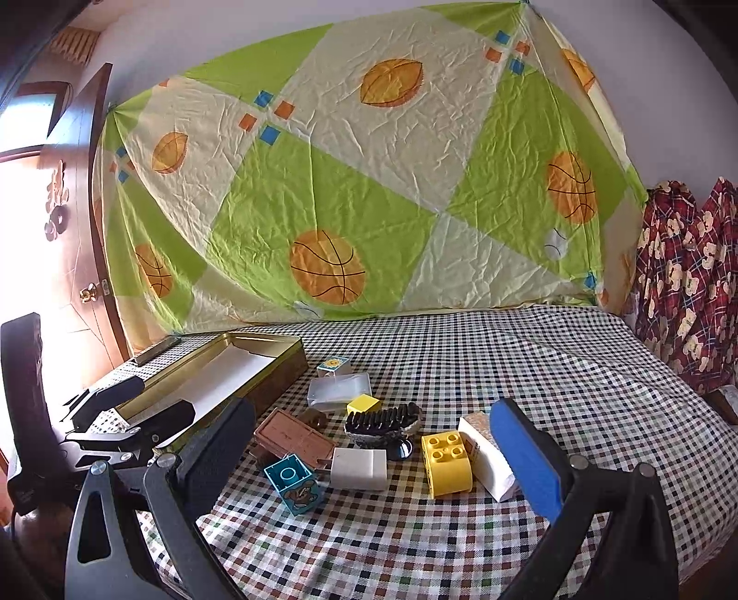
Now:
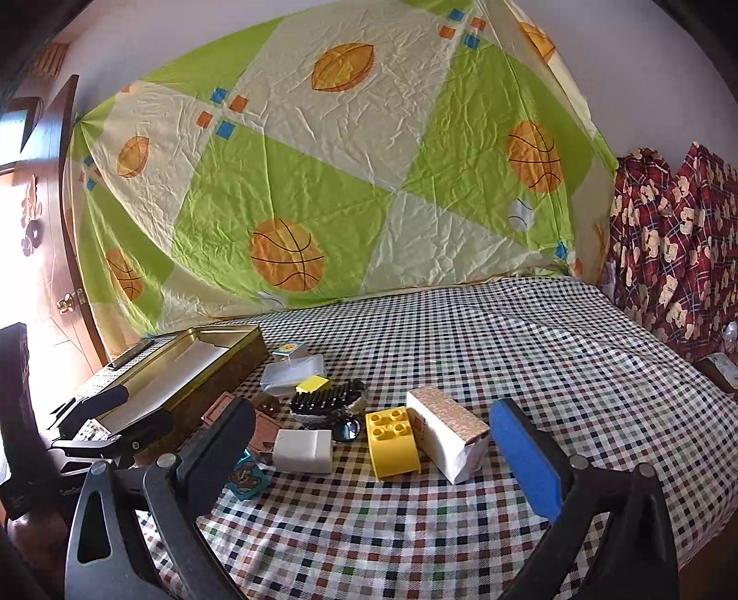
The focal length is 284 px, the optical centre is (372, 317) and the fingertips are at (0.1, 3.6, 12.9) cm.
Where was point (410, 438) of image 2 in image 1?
[466, 461]
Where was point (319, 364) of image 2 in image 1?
[366, 383]
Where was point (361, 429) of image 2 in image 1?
[413, 450]
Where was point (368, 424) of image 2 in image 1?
[426, 447]
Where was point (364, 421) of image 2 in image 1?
[419, 443]
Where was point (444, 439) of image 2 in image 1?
[495, 462]
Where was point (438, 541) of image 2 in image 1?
[486, 552]
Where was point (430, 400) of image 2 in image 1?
[481, 426]
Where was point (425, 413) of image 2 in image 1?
[478, 438]
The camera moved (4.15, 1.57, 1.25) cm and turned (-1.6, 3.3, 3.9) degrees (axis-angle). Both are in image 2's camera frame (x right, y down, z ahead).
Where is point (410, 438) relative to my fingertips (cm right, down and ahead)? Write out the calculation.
In image 1: (466, 461)
Lens distortion: too large to triangulate
Depth ≈ 18.3 cm
Right of the camera ≈ 2.7 cm
Down from the camera ≈ 8.4 cm
Offset = (right, down, depth) - fingertips = (2.7, 8.4, 18.3) - (0.1, 3.6, 12.9) = (2.6, 4.8, 5.4) cm
Between the fingers? no
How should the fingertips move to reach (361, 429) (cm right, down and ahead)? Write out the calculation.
In image 1: (413, 450)
Lens distortion: too large to triangulate
Depth ≈ 23.3 cm
Right of the camera ≈ -0.9 cm
Down from the camera ≈ 9.7 cm
Offset = (right, down, depth) - fingertips = (-0.9, 9.7, 23.3) - (0.1, 3.6, 12.9) = (-1.0, 6.1, 10.4) cm
Between the fingers? no
